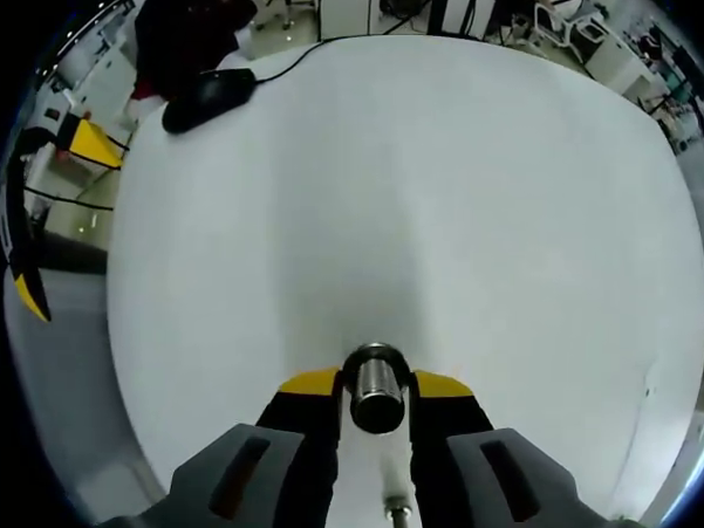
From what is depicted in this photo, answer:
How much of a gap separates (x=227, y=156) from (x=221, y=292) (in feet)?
0.35

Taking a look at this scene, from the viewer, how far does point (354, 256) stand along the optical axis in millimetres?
148

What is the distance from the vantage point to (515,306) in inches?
5.27

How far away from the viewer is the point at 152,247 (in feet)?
0.53

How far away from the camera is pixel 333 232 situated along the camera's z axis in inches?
5.95

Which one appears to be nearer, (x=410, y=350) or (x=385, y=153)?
(x=410, y=350)

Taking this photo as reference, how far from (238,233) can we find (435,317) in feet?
0.45

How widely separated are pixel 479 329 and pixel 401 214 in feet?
0.28

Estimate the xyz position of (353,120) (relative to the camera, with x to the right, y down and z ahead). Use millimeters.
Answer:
(0, -109, 167)

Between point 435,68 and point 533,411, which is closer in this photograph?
point 533,411

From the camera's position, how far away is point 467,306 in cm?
13.7

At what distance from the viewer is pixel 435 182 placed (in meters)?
0.15

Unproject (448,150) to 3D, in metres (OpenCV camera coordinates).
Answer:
(0.068, -0.083, 0.157)

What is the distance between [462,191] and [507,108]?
11.8 centimetres

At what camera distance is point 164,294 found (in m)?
0.15

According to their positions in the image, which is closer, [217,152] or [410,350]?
[410,350]

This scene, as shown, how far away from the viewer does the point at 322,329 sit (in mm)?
141

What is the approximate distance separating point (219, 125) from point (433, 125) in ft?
0.61

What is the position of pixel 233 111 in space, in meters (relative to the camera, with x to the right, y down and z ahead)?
(-0.111, -0.140, 0.180)

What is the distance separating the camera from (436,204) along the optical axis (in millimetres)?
150

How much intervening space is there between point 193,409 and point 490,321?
218mm
